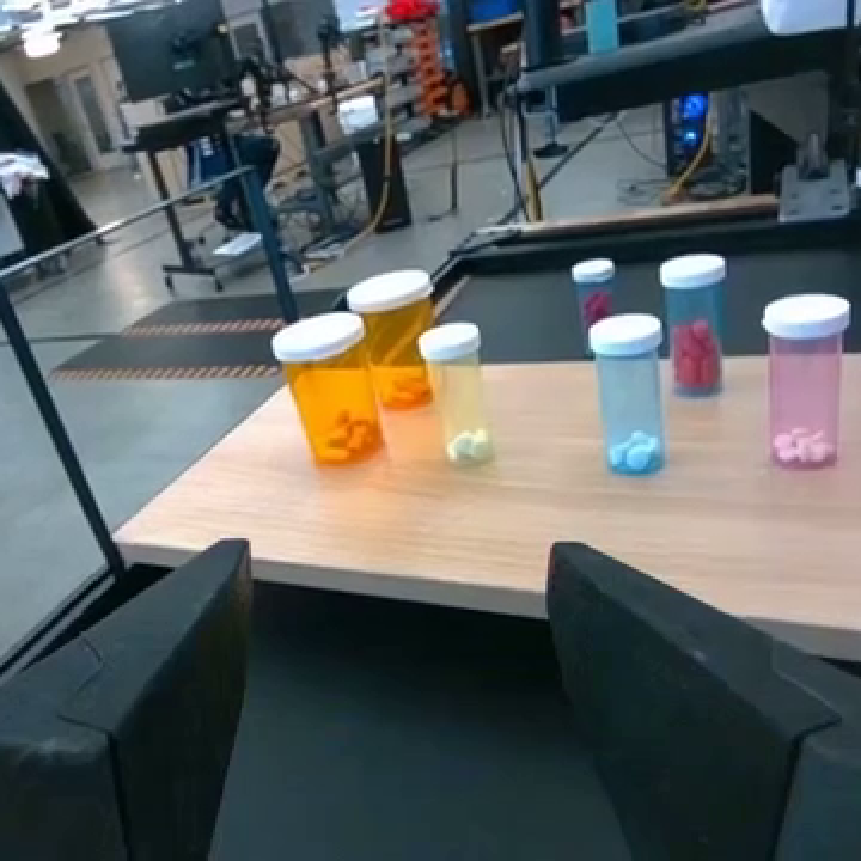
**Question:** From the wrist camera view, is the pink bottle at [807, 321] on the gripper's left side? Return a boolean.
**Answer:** false

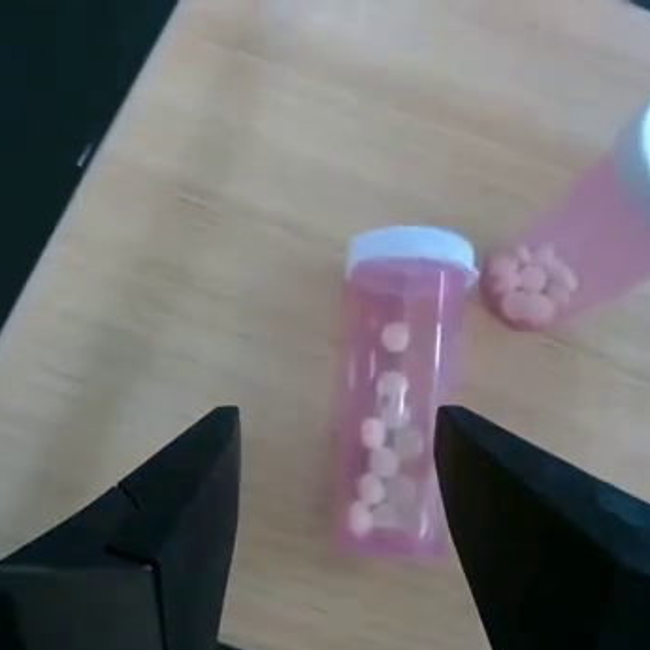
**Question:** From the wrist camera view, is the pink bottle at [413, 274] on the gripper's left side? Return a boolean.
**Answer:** false

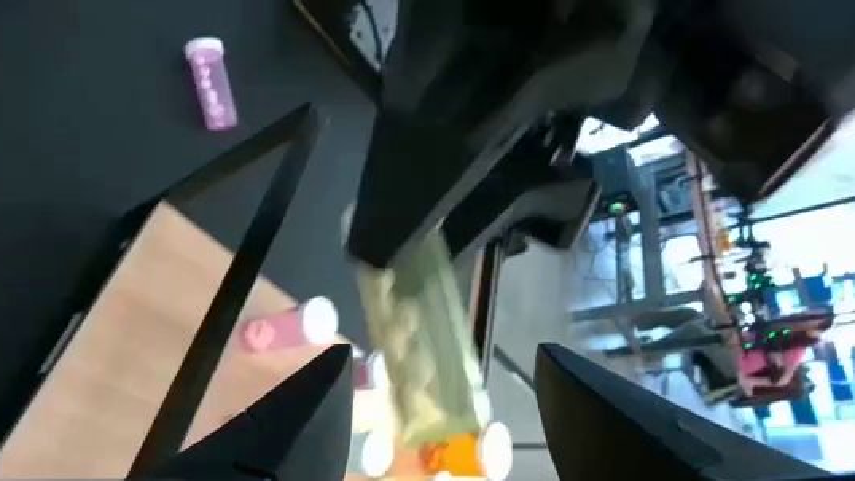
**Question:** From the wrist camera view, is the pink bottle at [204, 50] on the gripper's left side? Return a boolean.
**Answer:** true

